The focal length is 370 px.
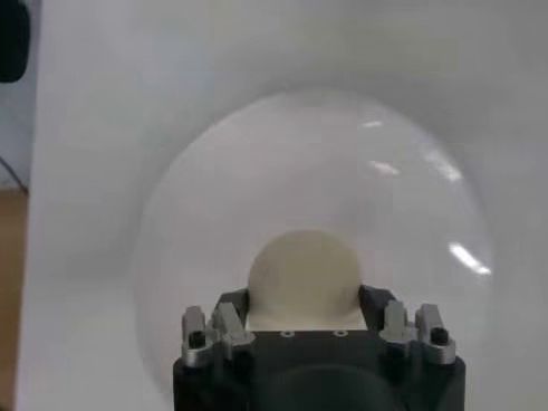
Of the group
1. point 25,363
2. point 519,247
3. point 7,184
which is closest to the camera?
point 25,363

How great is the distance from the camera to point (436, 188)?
319 millimetres

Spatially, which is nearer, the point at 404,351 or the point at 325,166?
the point at 404,351

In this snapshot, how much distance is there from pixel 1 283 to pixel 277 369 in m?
0.981

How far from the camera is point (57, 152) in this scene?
0.294 meters

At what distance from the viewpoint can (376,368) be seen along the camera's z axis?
142 mm

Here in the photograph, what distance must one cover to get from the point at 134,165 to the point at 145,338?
139mm

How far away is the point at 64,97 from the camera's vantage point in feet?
0.967

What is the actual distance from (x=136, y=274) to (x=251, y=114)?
159 mm

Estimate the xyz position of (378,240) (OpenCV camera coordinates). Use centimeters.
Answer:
(9.3, 3.1, 32.3)

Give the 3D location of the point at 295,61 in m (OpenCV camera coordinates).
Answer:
(0.019, -0.124, 0.319)

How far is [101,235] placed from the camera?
297 millimetres

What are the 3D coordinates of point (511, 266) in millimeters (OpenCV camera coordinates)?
(232, 59, 346)

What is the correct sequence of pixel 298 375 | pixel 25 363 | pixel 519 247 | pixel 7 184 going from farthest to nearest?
pixel 7 184, pixel 519 247, pixel 25 363, pixel 298 375

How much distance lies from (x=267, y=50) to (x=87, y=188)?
7.30 inches

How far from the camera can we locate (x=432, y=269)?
326 mm

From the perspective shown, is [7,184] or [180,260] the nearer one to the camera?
[180,260]

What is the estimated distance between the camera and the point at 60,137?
0.965ft

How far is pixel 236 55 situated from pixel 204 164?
0.097m

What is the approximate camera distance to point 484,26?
0.344m

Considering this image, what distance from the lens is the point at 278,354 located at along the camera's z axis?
0.490 feet

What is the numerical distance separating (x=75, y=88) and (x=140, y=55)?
0.187ft
